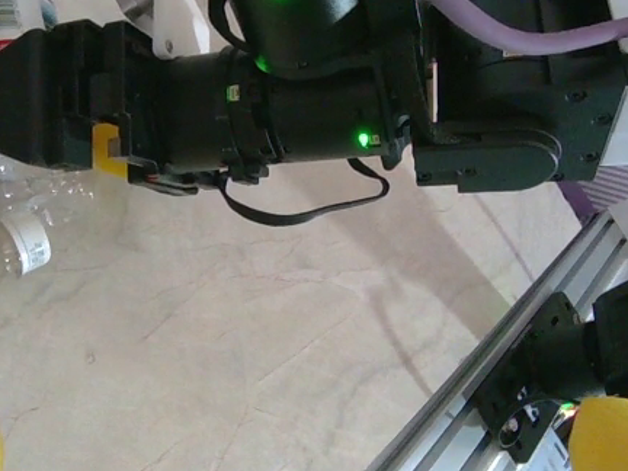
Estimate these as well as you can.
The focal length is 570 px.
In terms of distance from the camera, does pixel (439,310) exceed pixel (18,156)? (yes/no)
yes
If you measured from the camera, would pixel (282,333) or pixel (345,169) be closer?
pixel (282,333)
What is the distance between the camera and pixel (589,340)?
0.489 m
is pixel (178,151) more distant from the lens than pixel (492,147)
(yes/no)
yes
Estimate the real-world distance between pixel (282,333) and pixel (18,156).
0.220 m
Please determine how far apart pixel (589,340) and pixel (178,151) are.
0.391 m
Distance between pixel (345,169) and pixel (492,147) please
0.289 m
